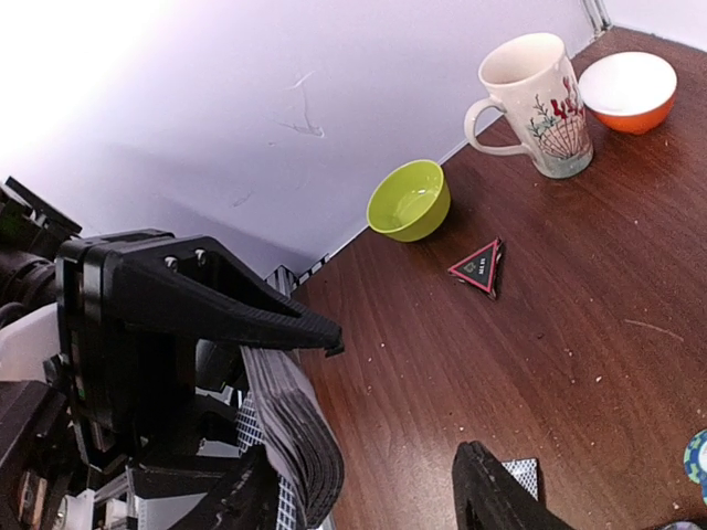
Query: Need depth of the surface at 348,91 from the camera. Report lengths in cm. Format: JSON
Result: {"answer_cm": 49.5}
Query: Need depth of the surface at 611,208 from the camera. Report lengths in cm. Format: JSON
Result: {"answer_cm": 31.1}
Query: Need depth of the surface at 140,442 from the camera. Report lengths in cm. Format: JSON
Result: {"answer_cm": 12.5}
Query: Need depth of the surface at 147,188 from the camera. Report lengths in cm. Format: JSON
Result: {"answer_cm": 52.0}
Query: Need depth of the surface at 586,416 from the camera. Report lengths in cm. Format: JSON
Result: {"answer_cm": 23.7}
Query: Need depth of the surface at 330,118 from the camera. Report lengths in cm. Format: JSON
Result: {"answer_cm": 51.5}
